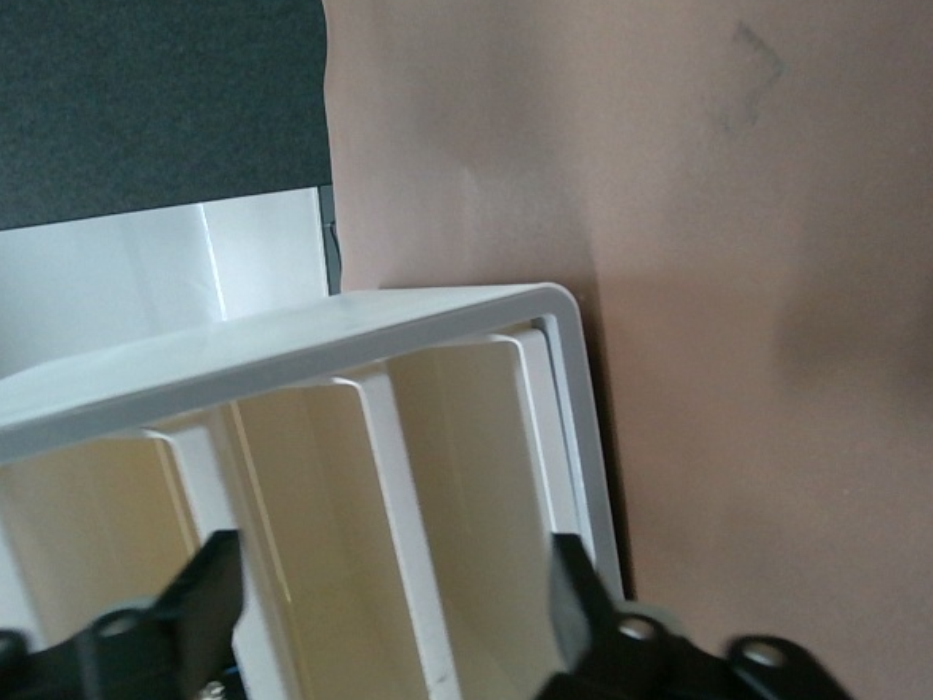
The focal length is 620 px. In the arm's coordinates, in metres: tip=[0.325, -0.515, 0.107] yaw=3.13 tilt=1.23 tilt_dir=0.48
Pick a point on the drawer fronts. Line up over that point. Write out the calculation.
Drawer fronts: pixel (397, 478)
Where the gripper would land: (724, 458)
Error right in the image ≈ -0.062 m
Error up in the image ≈ -0.028 m
Image right, in the arm's axes = (cos(yaw), sin(yaw)) = (cos(3.13), sin(3.13)) = (-1.000, 0.012)
Image up, in the arm's axes = (-sin(yaw), cos(yaw)) = (-0.012, -1.000)
Move = error right × image right + error up × image up = -0.062 × (-1.000, 0.012) + (-0.028) × (-0.012, -1.000) = (0.062, 0.027) m
Target = tip + move = (0.325, -0.515) + (0.062, 0.027) = (0.387, -0.488) m
Distance to move = √(0.062² + 0.027²) = 0.068 m
Already lined up (within 0.02 m)? 0.068 ≥ 0.02, so no
